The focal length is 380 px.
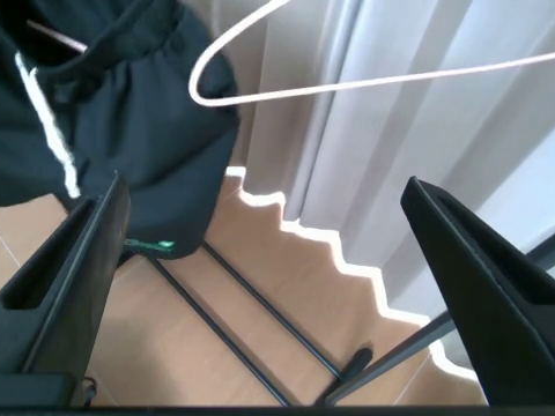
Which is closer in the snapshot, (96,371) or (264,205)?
(96,371)

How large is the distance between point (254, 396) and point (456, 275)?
1.00m

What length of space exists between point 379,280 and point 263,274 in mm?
385

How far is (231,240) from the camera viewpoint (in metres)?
1.24

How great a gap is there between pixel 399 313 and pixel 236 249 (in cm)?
55.0

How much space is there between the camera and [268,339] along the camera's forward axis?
108.5 cm

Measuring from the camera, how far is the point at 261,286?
1.17m

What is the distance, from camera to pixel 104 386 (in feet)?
3.04

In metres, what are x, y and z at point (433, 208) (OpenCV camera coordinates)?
(0.057, 0.000, 0.143)

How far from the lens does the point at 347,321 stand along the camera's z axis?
1.15 m

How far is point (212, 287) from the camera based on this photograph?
3.767 feet

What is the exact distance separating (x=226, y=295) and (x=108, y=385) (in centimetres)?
40.7

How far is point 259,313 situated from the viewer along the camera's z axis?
1.12 m

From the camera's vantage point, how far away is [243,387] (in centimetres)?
100.3

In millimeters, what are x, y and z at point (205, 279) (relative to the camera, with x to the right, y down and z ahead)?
(-230, 226, 1159)

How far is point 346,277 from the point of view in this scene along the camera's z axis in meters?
1.24

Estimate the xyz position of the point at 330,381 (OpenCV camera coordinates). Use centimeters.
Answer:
(14.3, 48.2, 103.9)

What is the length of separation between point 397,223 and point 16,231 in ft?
3.84

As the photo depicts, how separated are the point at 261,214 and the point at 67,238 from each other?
121.1 centimetres
